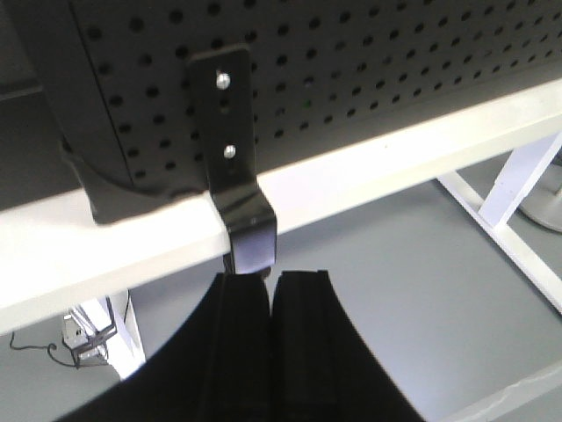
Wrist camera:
[INFO] the spot at <288, 346> camera depth: 8.1 centimeters
[INFO] the spot at <407, 181> camera depth: 29.6 centimeters
[INFO] depth order the spot at <175, 120> vs the spot at <476, 317> - farther: the spot at <476, 317>
[INFO] depth at the spot at <539, 200>: 134.9 centimeters
[INFO] measured depth of the spot at <248, 136>: 23.7 centimeters
[INFO] lens-to-spot at <240, 115> distance: 22.3 centimeters
[INFO] the spot at <539, 200> to the spot at <175, 120> dist: 144.1 centimeters
[INFO] the spot at <288, 346>–the spot at <407, 181> distance: 23.7 centimeters
